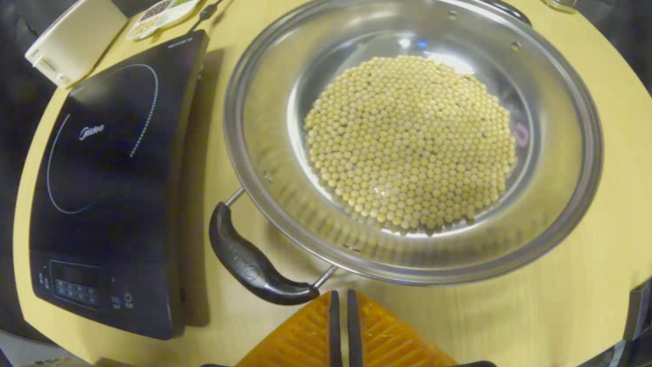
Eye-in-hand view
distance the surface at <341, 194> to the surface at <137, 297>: 187 mm
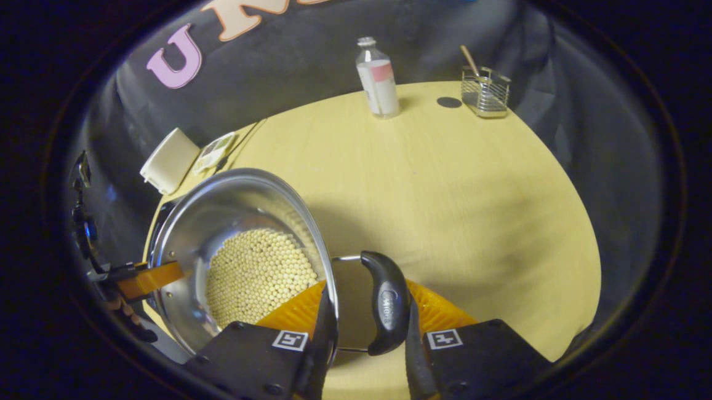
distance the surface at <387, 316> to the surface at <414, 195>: 184 mm
